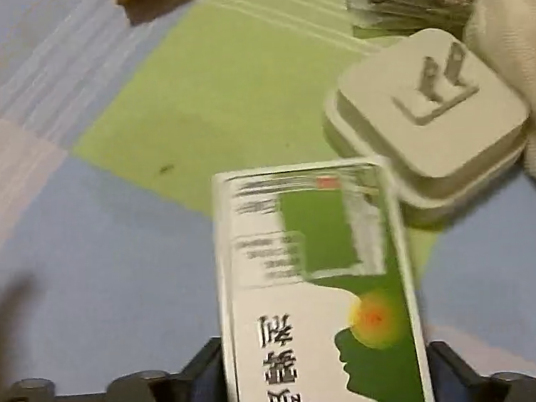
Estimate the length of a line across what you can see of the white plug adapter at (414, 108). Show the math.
Actual span ≈ 6.5 cm
Opposite edges: (362, 60), (490, 180)
Span in pixels = sqrt((490 - 362)^2 + (180 - 60)^2) = 175 px
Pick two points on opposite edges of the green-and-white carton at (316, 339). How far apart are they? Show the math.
Actual span ≈ 4.8 cm
Opposite edges: (224, 350), (421, 328)
Span in pixels = sqrt((421 - 224)^2 + (350 - 328)^2) = 198 px
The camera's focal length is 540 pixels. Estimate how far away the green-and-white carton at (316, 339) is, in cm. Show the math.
Distance = focal length * actual span / span in pixels = 540 * 4.8 / 198 = 13.1 cm
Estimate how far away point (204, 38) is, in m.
0.231
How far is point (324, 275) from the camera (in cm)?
13.6
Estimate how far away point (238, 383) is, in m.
0.122
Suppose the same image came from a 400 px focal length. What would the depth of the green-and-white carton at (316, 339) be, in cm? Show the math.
Distance = focal length * actual span / span in pixels = 400 * 4.8 / 198 = 9.7 cm
